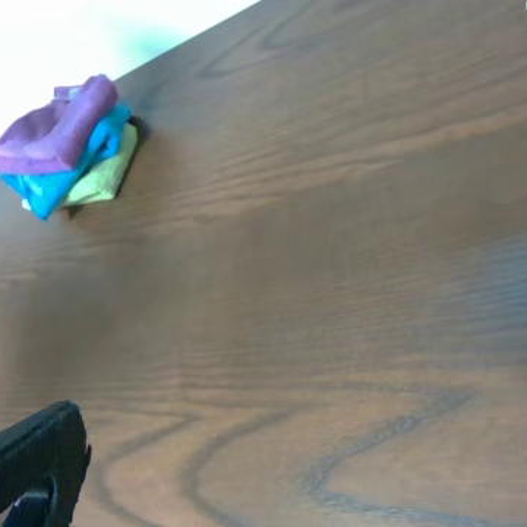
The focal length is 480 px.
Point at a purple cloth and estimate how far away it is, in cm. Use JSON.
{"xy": [38, 148], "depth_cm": 52.3}
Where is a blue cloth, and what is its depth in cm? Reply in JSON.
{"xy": [41, 189], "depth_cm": 54.2}
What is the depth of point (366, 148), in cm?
38.4
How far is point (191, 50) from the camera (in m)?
0.642
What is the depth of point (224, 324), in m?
0.373
